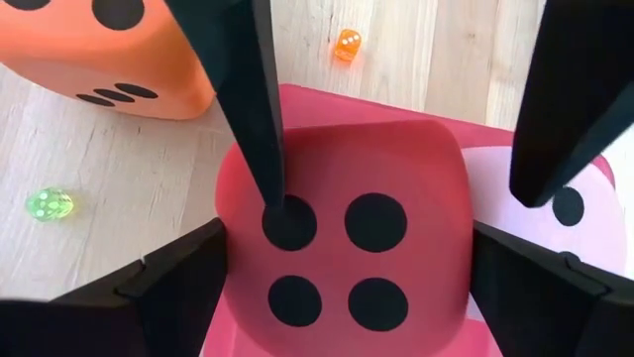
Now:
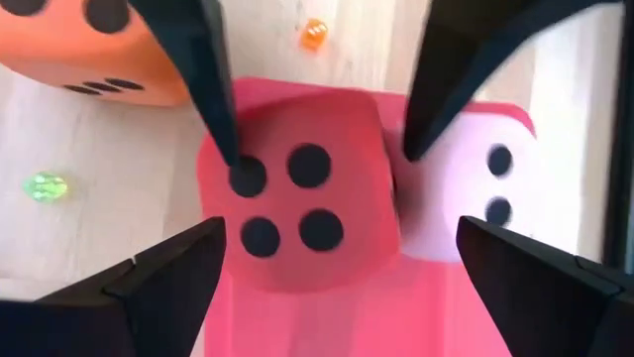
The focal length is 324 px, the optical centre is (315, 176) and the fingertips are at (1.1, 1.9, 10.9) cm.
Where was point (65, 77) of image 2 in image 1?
[73, 83]
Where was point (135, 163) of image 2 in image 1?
[148, 181]
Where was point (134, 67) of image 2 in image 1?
[147, 71]
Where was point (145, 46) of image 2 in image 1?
[160, 45]
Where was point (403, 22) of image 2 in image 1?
[445, 31]
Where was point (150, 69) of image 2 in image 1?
[165, 73]
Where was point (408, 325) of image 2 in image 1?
out of view
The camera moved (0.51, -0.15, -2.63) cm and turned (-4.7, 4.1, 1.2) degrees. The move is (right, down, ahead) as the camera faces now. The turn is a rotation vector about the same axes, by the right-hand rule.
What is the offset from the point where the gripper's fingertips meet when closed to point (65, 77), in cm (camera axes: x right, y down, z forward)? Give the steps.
In image 1: (73, 83)
Lens distortion: small
With the camera's turn undone = (73, 83) rotated by (4.7, -4.1, -1.2) degrees = (25, 53)
Parallax in x = 25 - 65 = -40 px
Pixels from centre = 25 - 315 = -290 px
Depth = (focal length · move right - pixels from centre · move ahead) / parallax = (324 · 0.51 - (-290) · (-2.63)) / (-40) = (165.24 - 762.7) / (-40) = -597.46 / (-40) = 14.9 cm
Right of the camera = (x - centre x) · depth / focal length = (65 - 315) · 14.9 / 324 = -11.5 cm
Down from the camera = (y - centre y) · depth / focal length = (77 - 176) · 14.9 / 324 = -4.6 cm
From the fingertips = (right, down, depth) - fingertips = (-11.5, -4.6, 14.9) - (1.1, 1.9, 10.9) = (-12.6, -6.5, 4.0) cm
If I closed now, would that point be between the fingertips? no
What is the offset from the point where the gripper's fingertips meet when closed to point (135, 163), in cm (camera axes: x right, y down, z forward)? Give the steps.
In image 1: (148, 181)
Lens distortion: small
With the camera's turn undone = (148, 181) rotated by (4.7, -4.1, -1.2) degrees = (117, 158)
Parallax in x = 117 - 135 = -18 px
Pixels from centre = 117 - 315 = -198 px
Depth = (focal length · move right - pixels from centre · move ahead) / parallax = (324 · 0.51 - (-198) · (-2.63)) / (-18) = (165.24 - 520.74) / (-18) = -355.5 / (-18) = 19.8 cm
Right of the camera = (x - centre x) · depth / focal length = (135 - 315) · 19.8 / 324 = -11.0 cm
Down from the camera = (y - centre y) · depth / focal length = (163 - 176) · 19.8 / 324 = -0.8 cm
From the fingertips = (right, down, depth) - fingertips = (-11.0, -0.8, 19.8) - (1.1, 1.9, 10.9) = (-12.1, -2.7, 8.9) cm
If I closed now, would that point be between the fingertips? no
